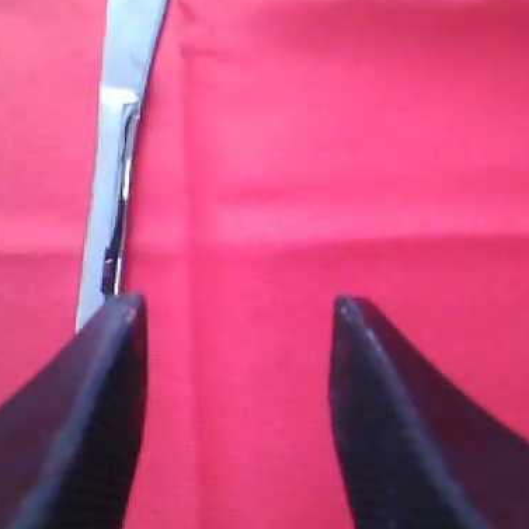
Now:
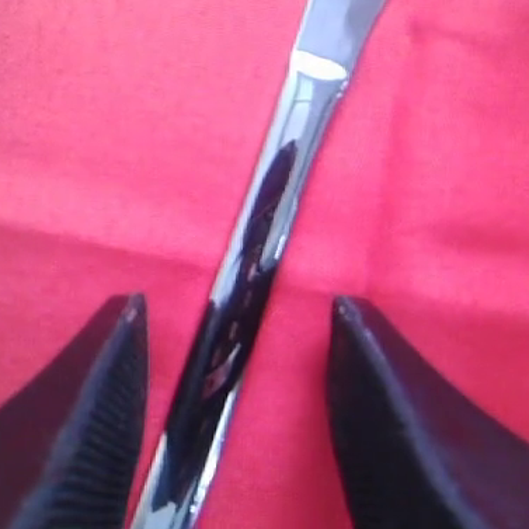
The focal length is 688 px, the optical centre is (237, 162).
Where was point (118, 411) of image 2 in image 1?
on the gripper
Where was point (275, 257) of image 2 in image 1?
[120, 236]
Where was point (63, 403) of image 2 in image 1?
on the gripper
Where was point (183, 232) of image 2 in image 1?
[53, 232]
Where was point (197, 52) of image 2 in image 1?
[35, 105]
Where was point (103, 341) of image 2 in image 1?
on the gripper
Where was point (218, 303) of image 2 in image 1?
[87, 276]
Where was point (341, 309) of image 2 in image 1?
on the gripper
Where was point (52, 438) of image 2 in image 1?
on the gripper
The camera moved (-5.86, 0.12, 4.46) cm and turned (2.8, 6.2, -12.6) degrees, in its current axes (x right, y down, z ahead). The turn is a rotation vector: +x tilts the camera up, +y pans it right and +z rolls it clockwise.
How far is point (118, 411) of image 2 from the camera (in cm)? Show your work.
Same point in image 1: it moves with the camera, so can't triangulate
Depth by eye: about 9.5 cm
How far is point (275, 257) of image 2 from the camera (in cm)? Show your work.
Same point in image 1: (120, 236)
Lens distortion: small
With the camera's turn undone = (120, 236) rotated by (-2.8, -6.2, 12.6) degrees = (24, 236)
Shift in x = 24 - 275 = -251 px
Pixels from centre = 24 - 237 = -213 px
Depth = (focal length * move right - pixels from centre * move ahead) / shift = (688 * (-5.86) - (-213) * 4.46) / (-251) = (-4031.68 - (-949.98)) / (-251) = -3081.7 / (-251) = 12.3 cm
